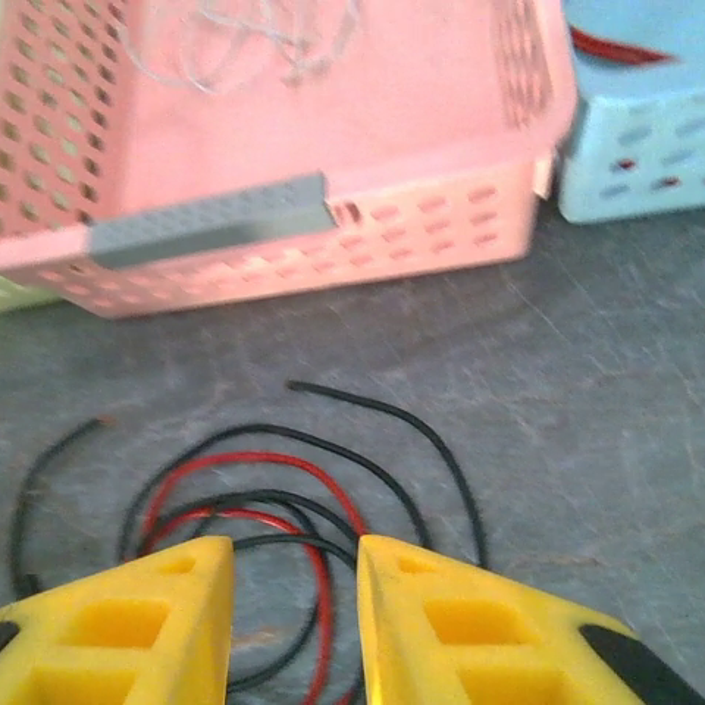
### In which horizontal direction in the image should the gripper be moved to increase its clearance from the blue basket at pixel (x=666, y=132)?
Left.

### The pink basket at pixel (x=124, y=191) doesn't move. Which way, right or left, does the blue basket at pixel (x=666, y=132) need to travel in the image to reach it?
Left.

### As seen in this image, should the gripper go up or down to move toward the pink basket at pixel (x=124, y=191)?
Up.

### Would getting the pink basket at pixel (x=124, y=191) to the blue basket at pixel (x=666, y=132) involve moving it closer to the camera or farther from the camera?
Closer.

